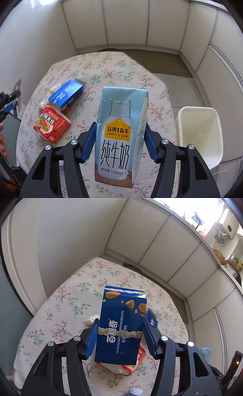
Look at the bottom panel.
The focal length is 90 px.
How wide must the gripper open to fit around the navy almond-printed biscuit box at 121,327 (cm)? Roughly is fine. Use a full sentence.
The navy almond-printed biscuit box at 121,327 has a width of 5 centimetres.
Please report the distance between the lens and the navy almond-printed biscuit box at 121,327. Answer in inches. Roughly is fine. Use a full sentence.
In this image, the depth of the navy almond-printed biscuit box at 121,327 is roughly 4 inches.
